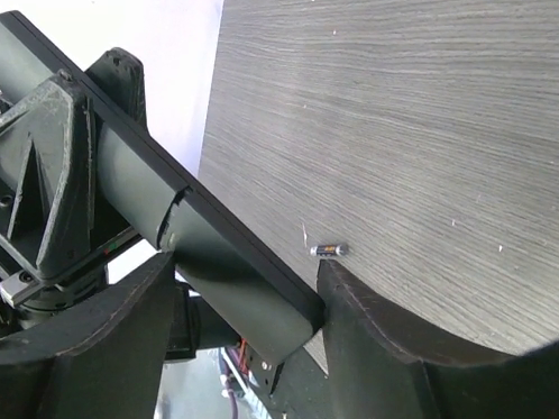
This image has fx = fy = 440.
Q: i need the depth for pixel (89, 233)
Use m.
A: Approximately 0.166 meters.
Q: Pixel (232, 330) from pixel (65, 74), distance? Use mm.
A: Around 412 millimeters.
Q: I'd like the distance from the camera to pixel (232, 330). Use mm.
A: Close to 497 millimeters.
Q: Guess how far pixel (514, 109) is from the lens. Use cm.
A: I'd estimate 25.0 centimeters.
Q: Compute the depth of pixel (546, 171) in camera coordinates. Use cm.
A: Estimated at 23.4 centimeters.
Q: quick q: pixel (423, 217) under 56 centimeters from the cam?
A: Yep
